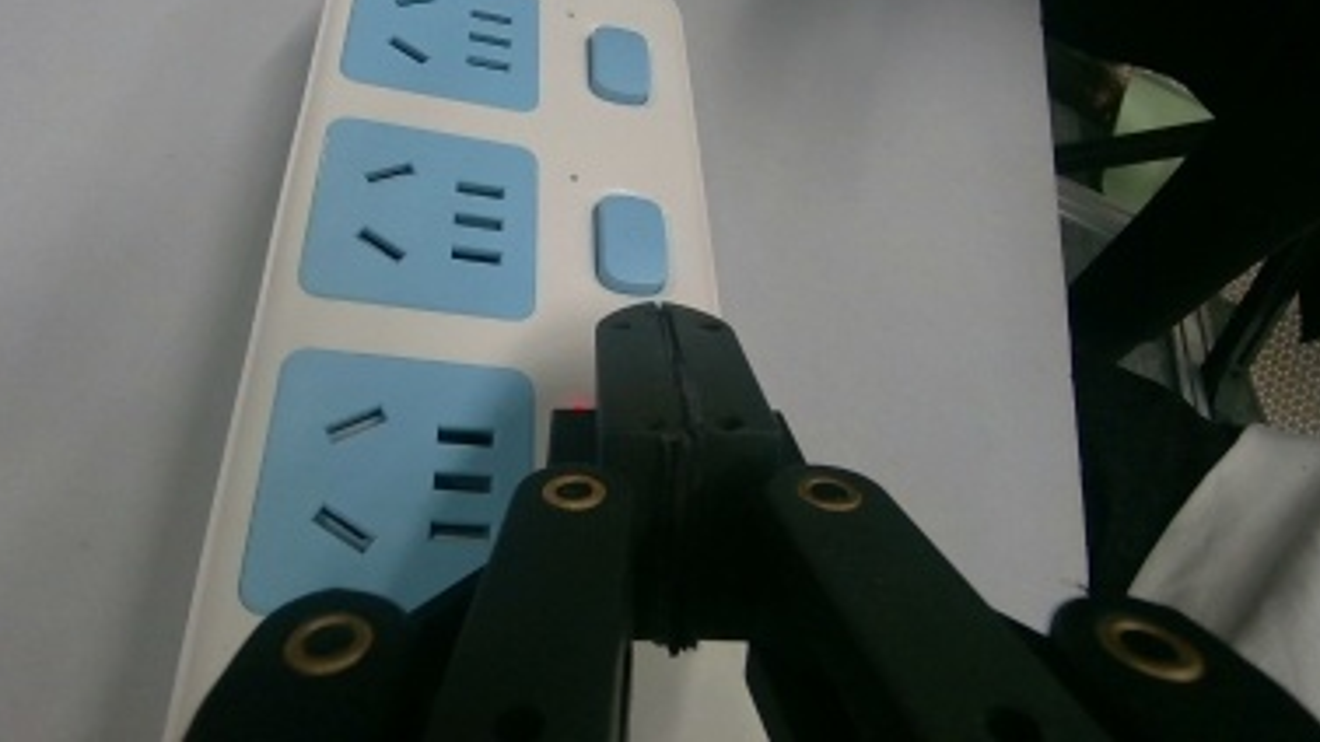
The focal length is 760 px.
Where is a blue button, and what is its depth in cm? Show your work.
Location: (628, 215)
Edges: (596, 246), (667, 246)
Size in the image = 667 - 596 = 71 px
Real size: about 1.2 cm
Depth = focal length * real size / size in the image = 760 * 1.2 / 71 = 12.8 cm
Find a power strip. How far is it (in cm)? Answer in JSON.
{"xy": [491, 201], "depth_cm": 12.2}
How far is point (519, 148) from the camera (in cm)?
12.9
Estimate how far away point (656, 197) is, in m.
0.133
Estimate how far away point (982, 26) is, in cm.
24.6
